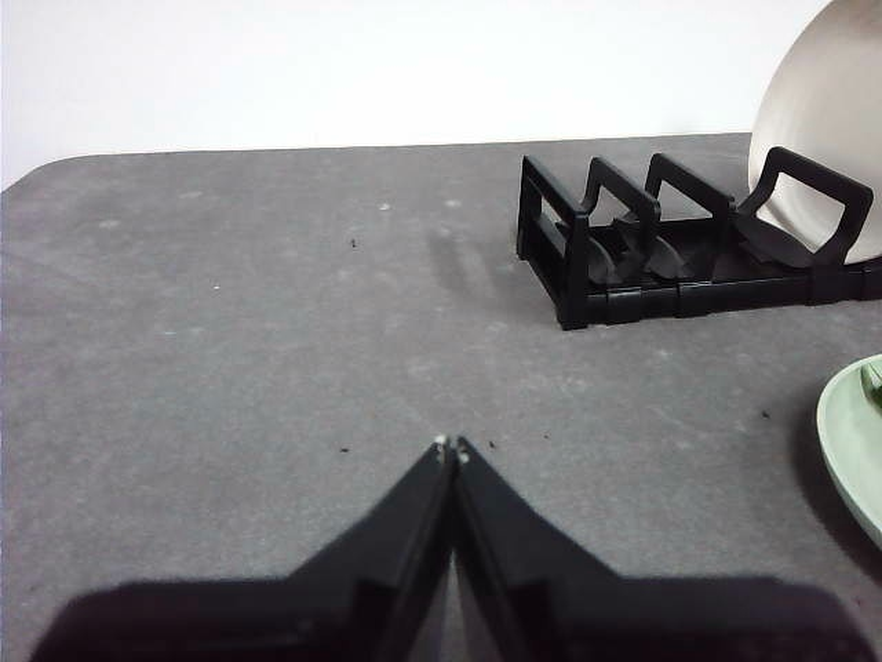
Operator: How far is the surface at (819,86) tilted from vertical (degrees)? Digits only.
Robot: 11
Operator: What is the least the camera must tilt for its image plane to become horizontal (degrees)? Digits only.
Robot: 57
